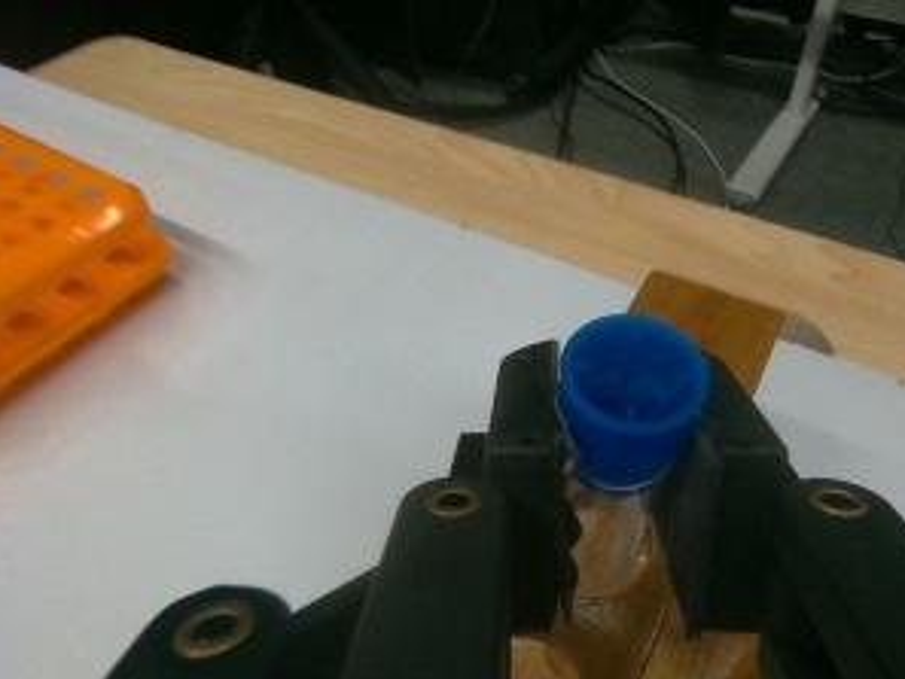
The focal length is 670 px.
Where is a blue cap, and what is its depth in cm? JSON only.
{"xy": [635, 369], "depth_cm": 8.6}
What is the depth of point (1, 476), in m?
0.234
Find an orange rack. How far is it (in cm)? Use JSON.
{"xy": [31, 248], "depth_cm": 24.1}
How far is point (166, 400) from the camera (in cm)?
25.4
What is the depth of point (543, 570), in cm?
7.9
